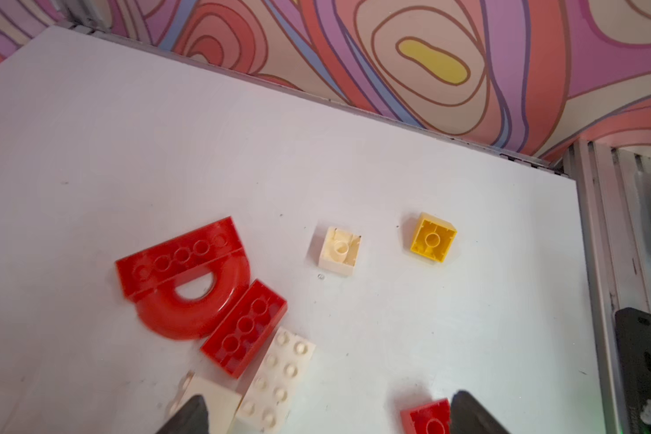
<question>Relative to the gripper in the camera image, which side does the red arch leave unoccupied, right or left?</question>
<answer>right</answer>
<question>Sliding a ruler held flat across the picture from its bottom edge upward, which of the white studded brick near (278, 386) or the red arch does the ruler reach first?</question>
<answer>the white studded brick</answer>
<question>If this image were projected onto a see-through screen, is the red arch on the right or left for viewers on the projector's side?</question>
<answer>left</answer>
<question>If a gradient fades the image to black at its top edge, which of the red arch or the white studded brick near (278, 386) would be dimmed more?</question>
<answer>the red arch</answer>
